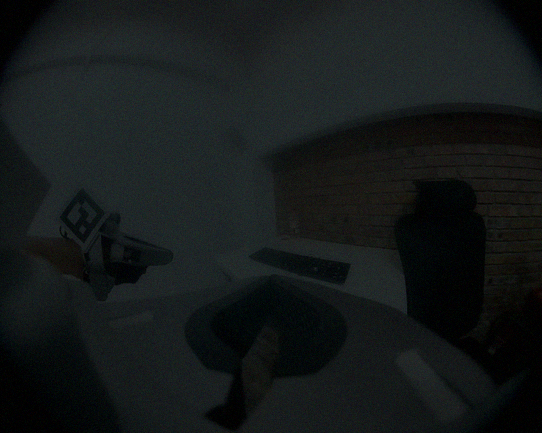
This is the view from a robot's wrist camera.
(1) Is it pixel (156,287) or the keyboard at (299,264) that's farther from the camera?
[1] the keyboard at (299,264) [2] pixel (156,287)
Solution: 2
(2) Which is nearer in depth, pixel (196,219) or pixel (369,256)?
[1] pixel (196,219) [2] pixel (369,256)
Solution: 2
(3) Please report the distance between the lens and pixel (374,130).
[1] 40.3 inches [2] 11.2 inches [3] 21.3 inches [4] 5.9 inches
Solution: 3
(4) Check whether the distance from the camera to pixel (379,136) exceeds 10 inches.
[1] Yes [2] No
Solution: 1
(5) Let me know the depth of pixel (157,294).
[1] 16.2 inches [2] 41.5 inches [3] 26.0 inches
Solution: 3
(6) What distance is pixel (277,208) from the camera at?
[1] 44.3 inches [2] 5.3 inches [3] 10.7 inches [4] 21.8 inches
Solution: 1
